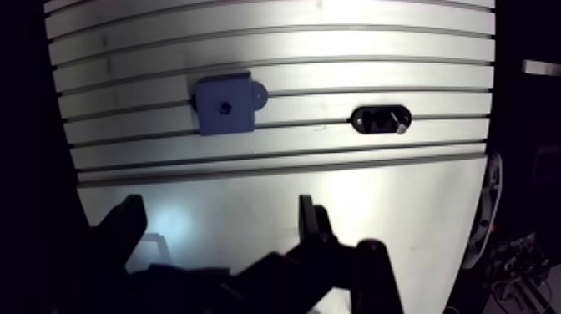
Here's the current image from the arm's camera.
Give me the depth of the spot at 442,80. Answer in millimetres.
Answer: about 480 mm
The spot at 535,129 farther than the spot at 177,105 by? Answer in millimetres.
Answer: about 1048 mm
Say the depth of the spot at 538,249. Answer in millimetres.
Answer: about 1673 mm
Q: distance between the spot at 465,20 and the spot at 535,129? Answer in millimetres.
Answer: about 1723 mm
I want to know how far the spot at 177,105 is from the spot at 538,249. Answer in millimetres.
Answer: about 2464 mm
